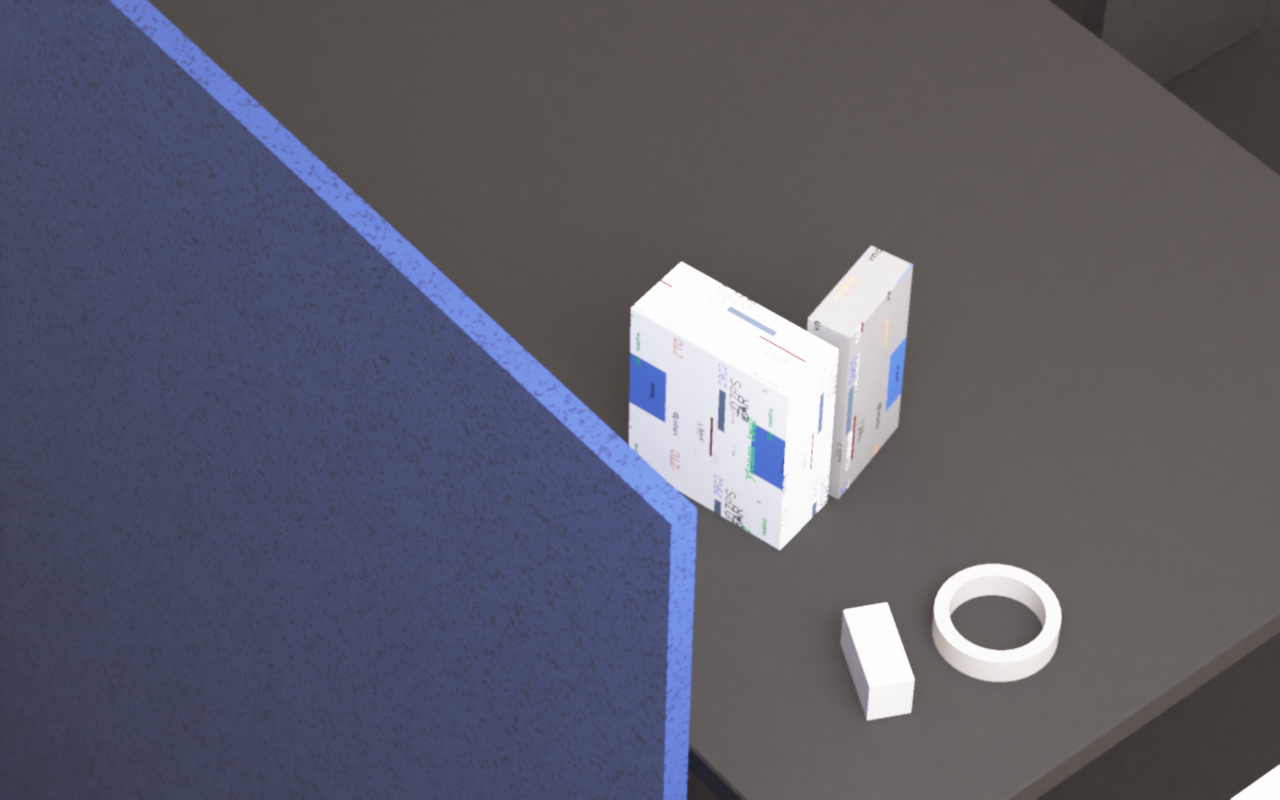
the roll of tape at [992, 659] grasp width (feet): 0.3
